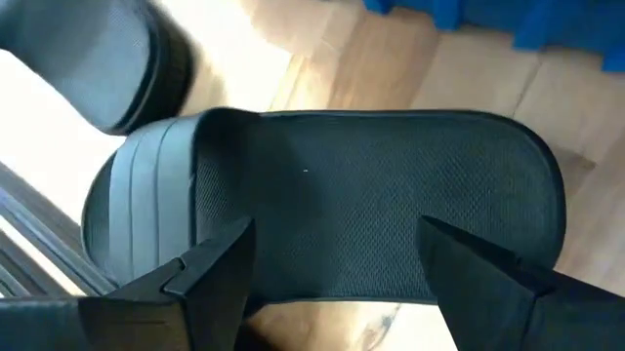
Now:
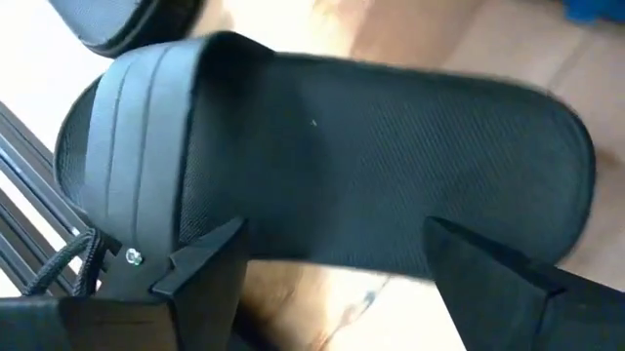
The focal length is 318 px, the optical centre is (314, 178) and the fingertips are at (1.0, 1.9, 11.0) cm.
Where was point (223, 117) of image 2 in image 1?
[224, 176]
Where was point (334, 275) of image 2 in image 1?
[348, 308]
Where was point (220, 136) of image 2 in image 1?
[223, 192]
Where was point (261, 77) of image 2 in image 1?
[252, 136]
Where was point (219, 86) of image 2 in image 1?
[215, 150]
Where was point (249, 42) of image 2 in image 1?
[234, 113]
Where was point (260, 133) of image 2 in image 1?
[258, 186]
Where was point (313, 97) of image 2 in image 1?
[302, 147]
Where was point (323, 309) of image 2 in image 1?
[344, 338]
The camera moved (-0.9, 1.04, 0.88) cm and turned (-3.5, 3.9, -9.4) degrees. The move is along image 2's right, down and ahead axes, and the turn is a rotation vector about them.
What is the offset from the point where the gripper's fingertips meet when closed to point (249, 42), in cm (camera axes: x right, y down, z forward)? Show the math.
Match in image 1: (234, 113)
Lens distortion: small
Corrected for the turn = (234, 113) rotated by (3.5, -3.9, 9.4) degrees = (223, 77)
Shift in y = 77 - 42 = 35 px
Pixels from centre = 77 - 178 = -101 px
Depth = (focal length * move down - pixels from centre * move ahead) / shift = (318 * 1.04 - (-101) * 0.88) / 35 = (330.72 - (-88.88)) / 35 = 419.6 / 35 = 12.0 cm
Right of the camera = (x - centre x) * depth / focal length = (249 - 314) * 12.0 / 318 = -2.5 cm
Down from the camera = (y - centre y) * depth / focal length = (42 - 178) * 12.0 / 318 = -5.1 cm
From the fingertips = (right, down, depth) - fingertips = (-2.5, -5.1, 12.0) - (1.0, 1.9, 11.0) = (-3.5, -7.0, 1.0) cm
Between the fingers? no
